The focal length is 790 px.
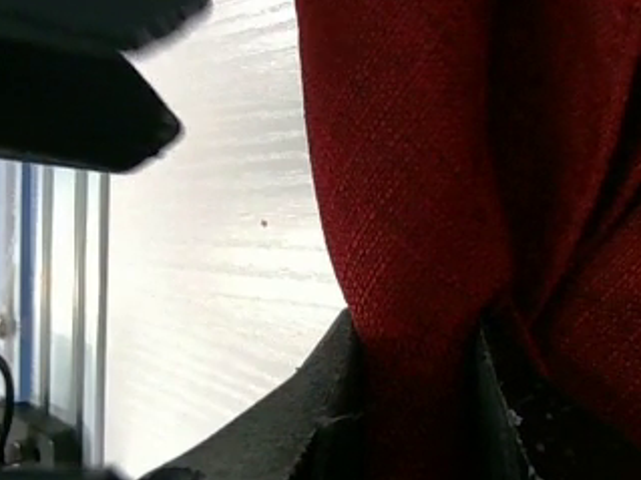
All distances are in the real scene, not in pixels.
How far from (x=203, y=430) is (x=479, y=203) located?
13.8cm

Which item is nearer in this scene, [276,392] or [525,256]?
[276,392]

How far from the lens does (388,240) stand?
125 millimetres

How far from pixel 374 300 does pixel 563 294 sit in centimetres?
3.4

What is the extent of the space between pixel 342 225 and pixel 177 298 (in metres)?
0.13

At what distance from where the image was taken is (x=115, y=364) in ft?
0.92

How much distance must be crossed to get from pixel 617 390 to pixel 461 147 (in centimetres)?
4.8

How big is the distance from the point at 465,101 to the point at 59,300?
22.4 cm

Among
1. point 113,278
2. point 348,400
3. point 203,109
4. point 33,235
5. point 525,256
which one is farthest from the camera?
point 33,235

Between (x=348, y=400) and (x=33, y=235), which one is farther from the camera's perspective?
(x=33, y=235)

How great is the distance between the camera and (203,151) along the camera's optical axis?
233 mm

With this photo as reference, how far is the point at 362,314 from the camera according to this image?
0.13 meters

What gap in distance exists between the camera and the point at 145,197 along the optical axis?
0.26 m

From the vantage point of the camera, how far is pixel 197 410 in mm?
239

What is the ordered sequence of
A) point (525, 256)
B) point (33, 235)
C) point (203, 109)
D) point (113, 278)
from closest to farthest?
point (525, 256), point (203, 109), point (113, 278), point (33, 235)

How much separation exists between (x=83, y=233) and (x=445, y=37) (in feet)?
0.67

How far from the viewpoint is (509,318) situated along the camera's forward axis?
0.432 ft

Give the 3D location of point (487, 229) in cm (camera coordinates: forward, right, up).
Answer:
(12.9, 2.8, 0.2)

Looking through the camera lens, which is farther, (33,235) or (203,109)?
(33,235)

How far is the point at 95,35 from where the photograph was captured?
9.0 cm

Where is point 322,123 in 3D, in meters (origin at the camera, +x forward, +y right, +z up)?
(0.129, 0.001, 0.019)

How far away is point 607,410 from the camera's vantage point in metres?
0.13

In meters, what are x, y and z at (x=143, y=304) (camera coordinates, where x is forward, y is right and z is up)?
(0.263, -0.056, -0.021)
